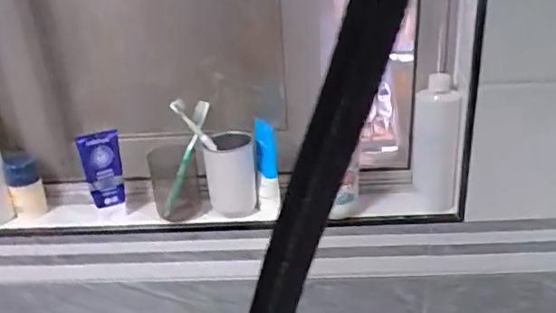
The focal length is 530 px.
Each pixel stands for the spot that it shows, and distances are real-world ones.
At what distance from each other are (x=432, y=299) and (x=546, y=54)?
47.0 cm

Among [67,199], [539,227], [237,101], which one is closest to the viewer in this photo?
[539,227]

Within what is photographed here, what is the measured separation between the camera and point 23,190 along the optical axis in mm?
868

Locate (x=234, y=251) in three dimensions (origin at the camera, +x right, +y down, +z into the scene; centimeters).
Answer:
(-7.2, 15.6, 86.2)

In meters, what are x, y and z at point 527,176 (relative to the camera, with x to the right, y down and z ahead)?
(0.435, 0.036, 0.921)

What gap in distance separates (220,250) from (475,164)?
1.490 feet

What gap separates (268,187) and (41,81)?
41.5 cm

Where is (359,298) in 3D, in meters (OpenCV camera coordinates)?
(0.138, 0.239, 0.890)

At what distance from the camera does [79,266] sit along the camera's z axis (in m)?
0.877

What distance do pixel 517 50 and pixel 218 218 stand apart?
57.5cm

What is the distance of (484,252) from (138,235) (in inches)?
21.95

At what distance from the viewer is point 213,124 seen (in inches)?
44.59

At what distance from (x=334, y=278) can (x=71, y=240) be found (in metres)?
0.439

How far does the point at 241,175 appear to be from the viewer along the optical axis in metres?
0.807

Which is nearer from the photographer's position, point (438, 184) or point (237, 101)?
point (438, 184)

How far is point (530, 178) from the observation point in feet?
3.025

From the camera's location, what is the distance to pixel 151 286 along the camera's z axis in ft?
2.916

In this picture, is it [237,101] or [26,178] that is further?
[237,101]

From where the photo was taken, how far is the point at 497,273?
0.860 metres

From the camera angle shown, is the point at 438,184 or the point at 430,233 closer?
the point at 430,233

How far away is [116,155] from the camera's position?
83.2cm

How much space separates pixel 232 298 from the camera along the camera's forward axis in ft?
2.895

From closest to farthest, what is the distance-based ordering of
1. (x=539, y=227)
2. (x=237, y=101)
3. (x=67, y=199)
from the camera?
1. (x=539, y=227)
2. (x=67, y=199)
3. (x=237, y=101)
